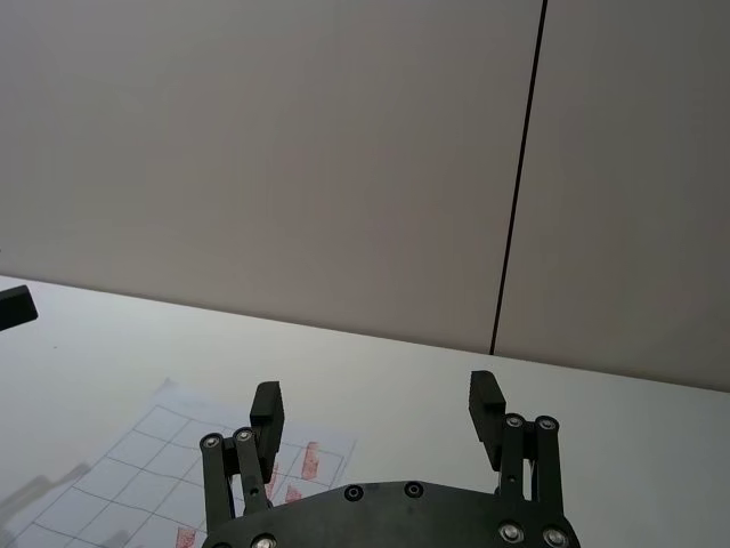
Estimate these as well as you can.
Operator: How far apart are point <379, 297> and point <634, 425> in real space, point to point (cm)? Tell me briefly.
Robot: Measured point to point, point <379, 297> and point <634, 425> are 29.8 cm apart.
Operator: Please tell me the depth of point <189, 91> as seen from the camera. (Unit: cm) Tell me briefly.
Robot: The camera is separated from point <189, 91> by 51.2 cm.
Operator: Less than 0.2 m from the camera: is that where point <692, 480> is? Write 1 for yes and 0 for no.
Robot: 0
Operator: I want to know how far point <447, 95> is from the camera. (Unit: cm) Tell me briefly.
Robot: The distance from the camera to point <447, 95> is 44.1 cm.
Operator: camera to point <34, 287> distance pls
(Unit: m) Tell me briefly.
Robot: The camera sees point <34, 287> at a depth of 0.649 m.
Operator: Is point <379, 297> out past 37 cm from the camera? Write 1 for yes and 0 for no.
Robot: 1
